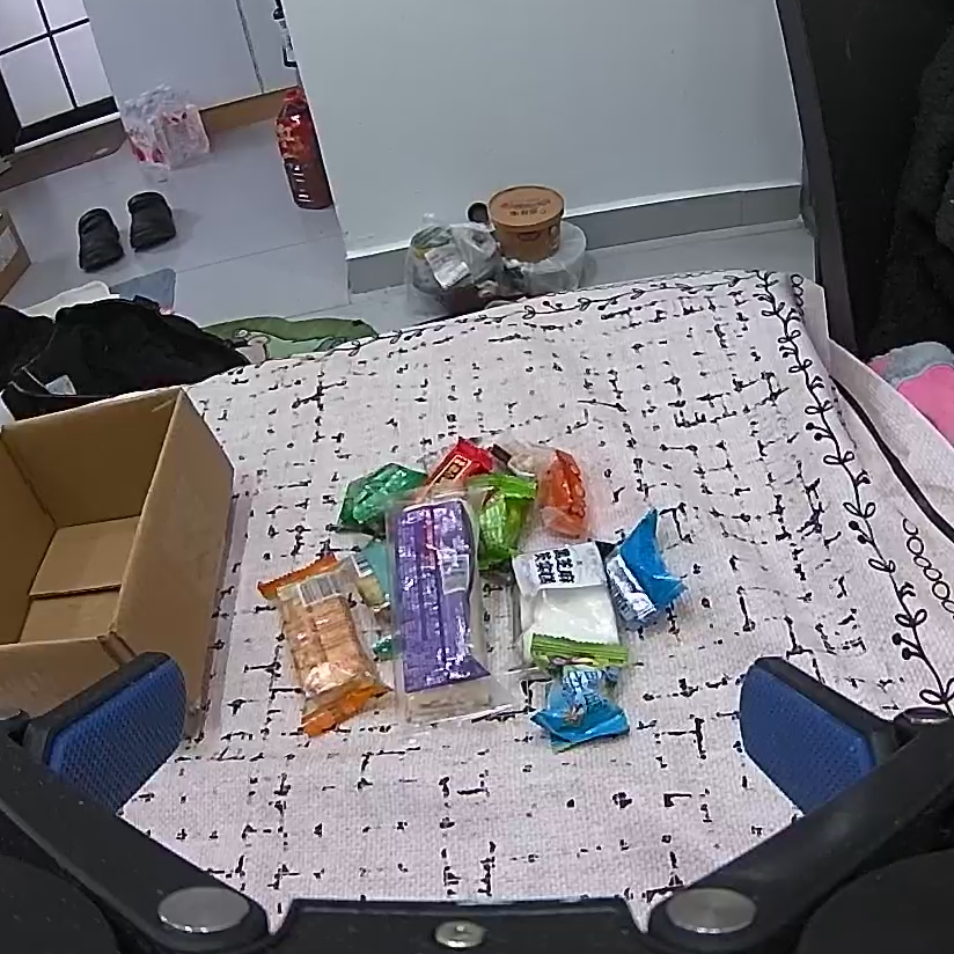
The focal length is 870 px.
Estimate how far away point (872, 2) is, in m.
0.458
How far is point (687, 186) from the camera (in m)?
1.577
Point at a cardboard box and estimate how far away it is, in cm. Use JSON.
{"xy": [78, 555], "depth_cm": 55.8}
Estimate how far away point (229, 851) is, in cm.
37.6
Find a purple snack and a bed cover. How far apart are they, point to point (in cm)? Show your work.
Purple snack: at (432, 549), depth ≈ 44.8 cm
Bed cover: at (830, 538), depth ≈ 42.1 cm
Gap across the image ≈ 20.8 cm
Depth gap = 44.8 − 42.1 = 2.7 cm
Total distance = √(gap across the image² + depth gap²) = √(20.8² + 2.7²) = 21.0 cm
